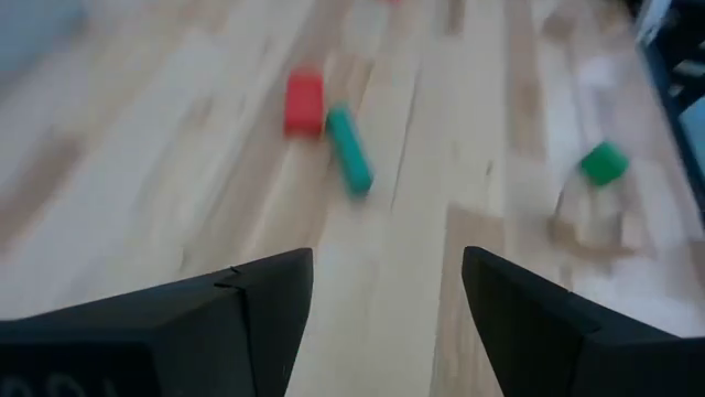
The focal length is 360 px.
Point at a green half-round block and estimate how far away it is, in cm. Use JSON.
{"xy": [606, 161], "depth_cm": 30.5}
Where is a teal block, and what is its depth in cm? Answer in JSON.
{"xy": [342, 128], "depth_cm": 27.3}
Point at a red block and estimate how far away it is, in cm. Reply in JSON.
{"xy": [304, 86], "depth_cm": 30.3}
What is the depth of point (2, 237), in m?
0.213
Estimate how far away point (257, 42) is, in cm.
34.2
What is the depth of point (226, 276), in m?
0.074
